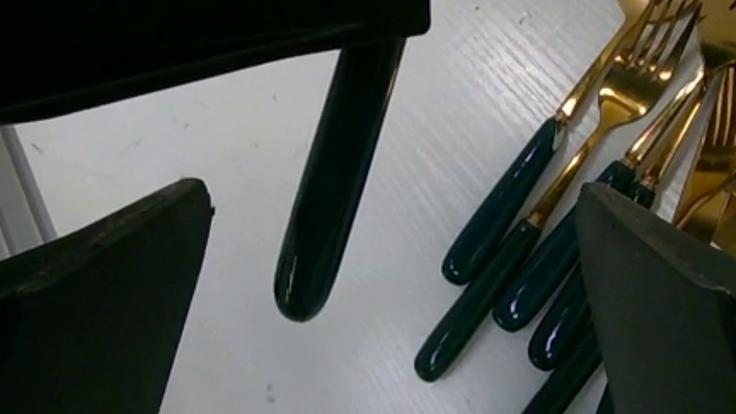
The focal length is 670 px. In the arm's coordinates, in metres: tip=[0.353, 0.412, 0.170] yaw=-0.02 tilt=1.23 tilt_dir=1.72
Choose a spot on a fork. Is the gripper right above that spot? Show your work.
Fork: pixel (644, 63)
Going straight down, the gripper lands at: (389, 196)
Gap right in the picture ≈ 0.043 m
Gap up in the picture ≈ 0.076 m
Picture right, in the arm's axes = (cos(yaw), sin(yaw)) = (cos(-0.02), sin(-0.02)) = (1.000, -0.020)
Picture up, in the arm's axes = (-sin(yaw), cos(yaw)) = (0.020, 1.000)
Move = gap right × picture right + gap up × picture up = 0.043 × (1.000, -0.020) + 0.076 × (0.020, 1.000) = (0.045, 0.075) m
Goal = tip + move = (0.353, 0.412) + (0.045, 0.075) = (0.398, 0.487) m
Length of the move = √(0.045² + 0.075²) = 0.087 m
Lined up (within 0.02 m)? 0.087 ≥ 0.02, so no
